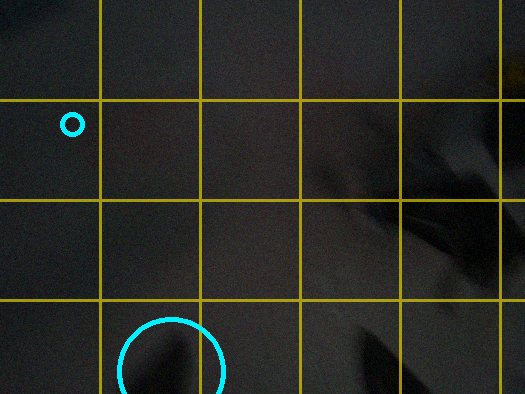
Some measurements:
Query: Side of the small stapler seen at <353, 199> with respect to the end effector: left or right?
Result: right
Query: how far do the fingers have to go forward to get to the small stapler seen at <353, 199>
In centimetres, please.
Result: 17.4
